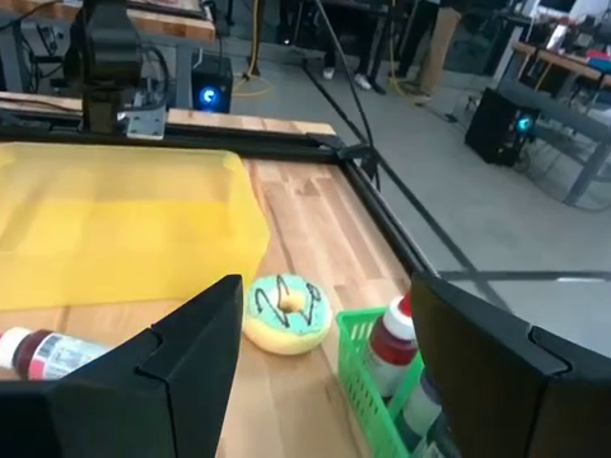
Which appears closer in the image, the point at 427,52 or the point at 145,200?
the point at 145,200

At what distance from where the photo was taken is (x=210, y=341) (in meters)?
0.08

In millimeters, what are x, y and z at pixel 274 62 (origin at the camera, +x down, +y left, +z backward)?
(-1816, 343, -4475)

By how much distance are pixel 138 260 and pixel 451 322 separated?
0.31 m

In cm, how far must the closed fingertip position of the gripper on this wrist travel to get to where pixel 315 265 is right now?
35.4

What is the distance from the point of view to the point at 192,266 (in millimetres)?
362

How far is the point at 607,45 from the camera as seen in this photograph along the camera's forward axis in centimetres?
324.8

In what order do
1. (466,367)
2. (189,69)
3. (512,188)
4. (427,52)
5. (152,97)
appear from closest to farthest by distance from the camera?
(466,367)
(152,97)
(189,69)
(512,188)
(427,52)

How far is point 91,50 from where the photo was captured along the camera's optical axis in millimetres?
487

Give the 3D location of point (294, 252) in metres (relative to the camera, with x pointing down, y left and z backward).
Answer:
(0.027, 0.013, -0.476)

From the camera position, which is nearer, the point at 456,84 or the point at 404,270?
the point at 404,270

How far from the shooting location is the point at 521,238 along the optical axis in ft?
7.83

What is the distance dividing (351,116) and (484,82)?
2.31 metres

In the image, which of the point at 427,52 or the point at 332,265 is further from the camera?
the point at 427,52

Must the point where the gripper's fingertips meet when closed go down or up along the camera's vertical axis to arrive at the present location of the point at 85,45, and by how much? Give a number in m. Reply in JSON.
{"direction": "up", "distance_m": 0.240}

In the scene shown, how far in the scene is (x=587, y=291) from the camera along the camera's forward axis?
6.785ft

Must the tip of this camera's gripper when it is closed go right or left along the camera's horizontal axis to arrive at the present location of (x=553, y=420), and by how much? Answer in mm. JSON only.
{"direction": "right", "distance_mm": 26}

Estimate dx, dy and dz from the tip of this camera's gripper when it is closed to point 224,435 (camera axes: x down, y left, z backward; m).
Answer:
(0.127, 0.065, -0.177)

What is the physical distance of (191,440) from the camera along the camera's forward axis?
0.07 meters

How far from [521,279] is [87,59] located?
2.09m

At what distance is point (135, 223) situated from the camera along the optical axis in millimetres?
459

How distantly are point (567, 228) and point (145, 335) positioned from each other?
304.2 cm

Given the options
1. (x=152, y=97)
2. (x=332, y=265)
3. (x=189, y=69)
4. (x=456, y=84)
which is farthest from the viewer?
(x=456, y=84)

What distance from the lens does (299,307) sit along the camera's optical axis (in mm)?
372

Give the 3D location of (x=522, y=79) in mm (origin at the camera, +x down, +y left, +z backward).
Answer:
(-1263, -1830, -3479)

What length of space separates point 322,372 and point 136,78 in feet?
1.48

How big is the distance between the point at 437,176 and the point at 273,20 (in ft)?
8.81
